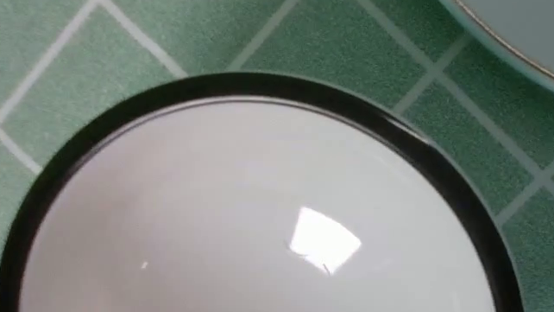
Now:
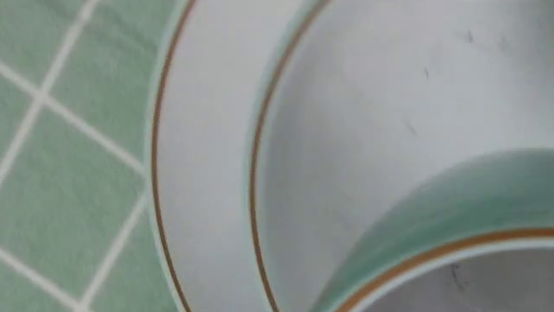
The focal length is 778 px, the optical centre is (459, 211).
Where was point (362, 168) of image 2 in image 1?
out of view
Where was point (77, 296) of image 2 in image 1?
out of view
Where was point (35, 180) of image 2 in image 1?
out of view
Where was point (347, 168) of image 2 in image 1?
out of view
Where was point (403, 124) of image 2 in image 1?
out of view
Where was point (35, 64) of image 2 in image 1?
out of view
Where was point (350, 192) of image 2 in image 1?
out of view
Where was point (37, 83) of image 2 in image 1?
out of view
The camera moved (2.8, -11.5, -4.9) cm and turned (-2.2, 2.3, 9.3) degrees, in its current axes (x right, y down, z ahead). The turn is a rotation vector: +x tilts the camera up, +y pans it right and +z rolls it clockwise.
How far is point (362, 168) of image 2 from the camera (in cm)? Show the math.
In image 1: out of view, so can't triangulate
Depth ≈ 21.8 cm
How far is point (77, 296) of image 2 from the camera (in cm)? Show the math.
In image 1: out of view, so can't triangulate
Depth ≈ 23.6 cm
